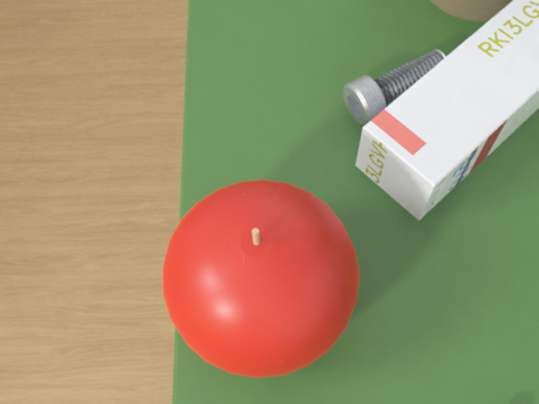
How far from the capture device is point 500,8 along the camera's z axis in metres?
0.360

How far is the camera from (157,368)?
0.949m

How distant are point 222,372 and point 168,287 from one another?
6.2 cm

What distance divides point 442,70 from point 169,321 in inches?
29.95

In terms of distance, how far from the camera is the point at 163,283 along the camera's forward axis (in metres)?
0.251

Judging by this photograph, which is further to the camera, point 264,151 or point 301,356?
point 264,151

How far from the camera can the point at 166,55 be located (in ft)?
3.990

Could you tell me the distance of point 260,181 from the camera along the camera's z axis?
25.5cm

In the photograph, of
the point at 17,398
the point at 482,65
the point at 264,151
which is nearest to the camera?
the point at 482,65

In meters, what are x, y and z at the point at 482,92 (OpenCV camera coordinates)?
(0.103, -0.053, 0.300)

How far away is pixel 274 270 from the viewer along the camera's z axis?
0.225m

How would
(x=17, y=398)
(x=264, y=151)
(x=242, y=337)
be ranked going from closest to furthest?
(x=242, y=337), (x=264, y=151), (x=17, y=398)

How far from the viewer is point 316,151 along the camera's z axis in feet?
1.091

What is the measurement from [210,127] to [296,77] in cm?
5.8

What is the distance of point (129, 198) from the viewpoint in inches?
42.52

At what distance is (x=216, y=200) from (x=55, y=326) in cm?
82.8

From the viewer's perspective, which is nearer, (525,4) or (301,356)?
(301,356)

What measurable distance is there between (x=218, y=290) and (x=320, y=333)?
42mm

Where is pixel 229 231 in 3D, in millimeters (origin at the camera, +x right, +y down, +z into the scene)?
(-15, 11, 232)

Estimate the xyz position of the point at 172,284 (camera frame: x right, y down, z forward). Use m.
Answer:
(-0.038, 0.032, 0.240)

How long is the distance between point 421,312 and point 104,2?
116.8 centimetres

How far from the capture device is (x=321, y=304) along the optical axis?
0.753ft
